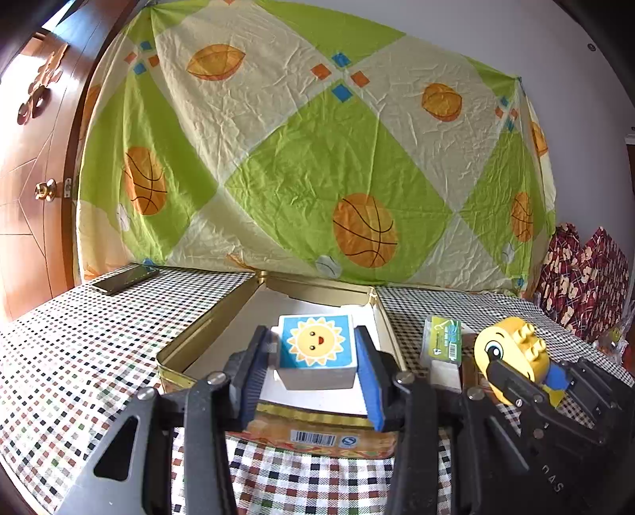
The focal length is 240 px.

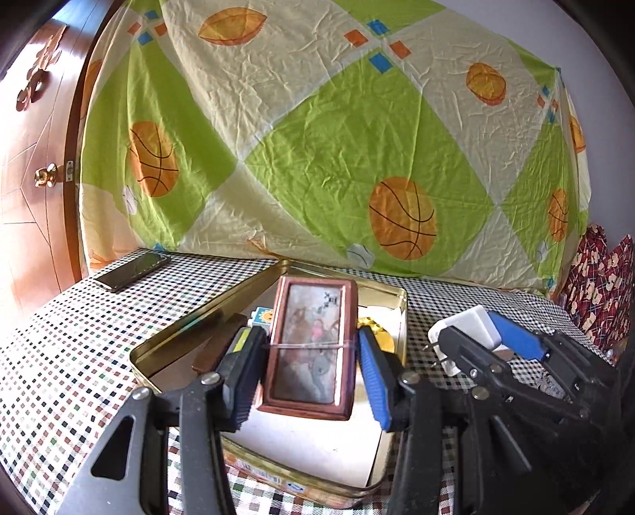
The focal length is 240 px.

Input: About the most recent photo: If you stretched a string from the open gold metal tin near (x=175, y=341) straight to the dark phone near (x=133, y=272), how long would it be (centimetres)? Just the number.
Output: 25
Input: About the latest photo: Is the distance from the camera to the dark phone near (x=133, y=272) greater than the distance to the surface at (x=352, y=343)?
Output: Yep
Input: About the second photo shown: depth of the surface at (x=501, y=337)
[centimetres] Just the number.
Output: 13
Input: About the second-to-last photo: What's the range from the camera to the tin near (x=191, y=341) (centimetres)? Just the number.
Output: 20
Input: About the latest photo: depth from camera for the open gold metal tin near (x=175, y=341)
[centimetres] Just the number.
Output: 19
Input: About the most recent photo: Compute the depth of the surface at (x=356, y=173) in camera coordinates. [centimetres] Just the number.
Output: 40
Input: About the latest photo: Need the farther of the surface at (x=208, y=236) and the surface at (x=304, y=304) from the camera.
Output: surface at (x=208, y=236)
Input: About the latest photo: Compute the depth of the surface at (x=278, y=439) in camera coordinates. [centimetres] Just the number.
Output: 14
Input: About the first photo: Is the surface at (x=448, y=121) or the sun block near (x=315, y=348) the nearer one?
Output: sun block near (x=315, y=348)
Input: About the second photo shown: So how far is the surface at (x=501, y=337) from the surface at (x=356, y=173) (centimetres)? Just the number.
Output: 35
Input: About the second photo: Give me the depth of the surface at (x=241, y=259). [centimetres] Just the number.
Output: 49
